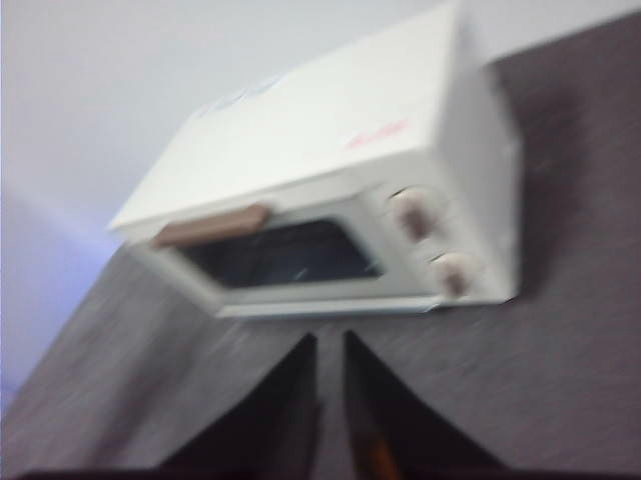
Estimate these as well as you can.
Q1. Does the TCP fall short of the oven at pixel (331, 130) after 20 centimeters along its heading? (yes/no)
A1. Yes

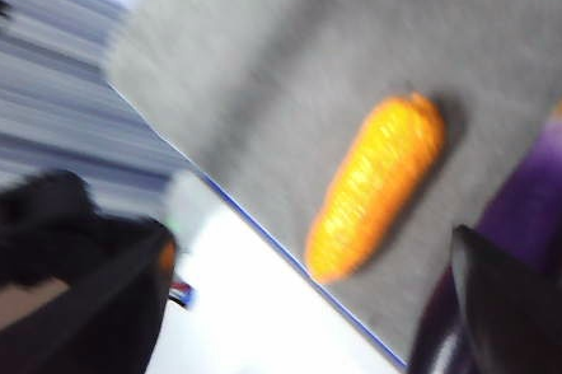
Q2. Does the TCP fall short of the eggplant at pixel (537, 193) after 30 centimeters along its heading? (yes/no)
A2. No

